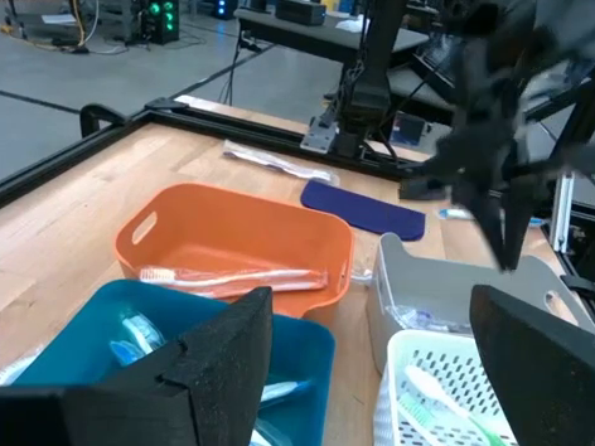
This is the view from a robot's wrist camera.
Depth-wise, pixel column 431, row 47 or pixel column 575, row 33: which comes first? pixel column 575, row 33
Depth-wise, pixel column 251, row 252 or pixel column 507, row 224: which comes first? pixel column 507, row 224
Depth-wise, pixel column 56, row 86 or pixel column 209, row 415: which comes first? pixel column 209, row 415
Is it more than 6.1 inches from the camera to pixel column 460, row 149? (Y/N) Y
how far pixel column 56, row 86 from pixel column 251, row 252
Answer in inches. 128.6 inches
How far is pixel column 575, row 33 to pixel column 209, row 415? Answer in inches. 13.2 inches
